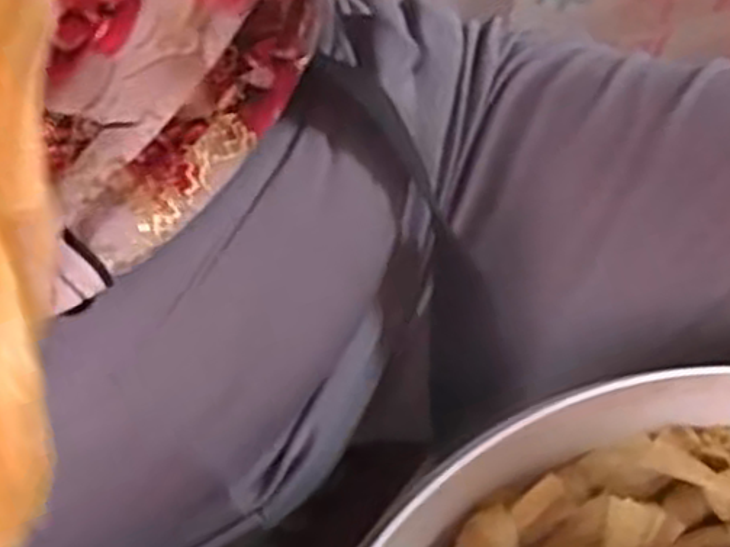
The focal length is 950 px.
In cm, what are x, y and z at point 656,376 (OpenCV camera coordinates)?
(10.1, 3.5, 31.5)

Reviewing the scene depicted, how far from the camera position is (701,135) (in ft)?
1.14

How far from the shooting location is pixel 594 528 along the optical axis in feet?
1.12

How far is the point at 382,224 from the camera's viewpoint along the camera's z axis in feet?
1.00

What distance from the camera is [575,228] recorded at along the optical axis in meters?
0.35

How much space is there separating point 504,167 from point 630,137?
5.0cm

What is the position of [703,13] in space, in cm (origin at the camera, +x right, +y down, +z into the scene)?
(23.0, -17.6, 62.6)

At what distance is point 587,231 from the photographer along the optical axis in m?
0.35

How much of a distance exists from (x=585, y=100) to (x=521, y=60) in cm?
4.0

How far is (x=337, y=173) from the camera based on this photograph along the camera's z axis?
11.57 inches

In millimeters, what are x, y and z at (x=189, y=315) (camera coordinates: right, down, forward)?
(-44, 11, 261)

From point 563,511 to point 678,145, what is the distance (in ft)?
0.48

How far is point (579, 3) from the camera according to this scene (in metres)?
0.69

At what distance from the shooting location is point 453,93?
1.207 feet

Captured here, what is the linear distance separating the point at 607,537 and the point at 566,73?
181mm

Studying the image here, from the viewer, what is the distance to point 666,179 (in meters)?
0.35
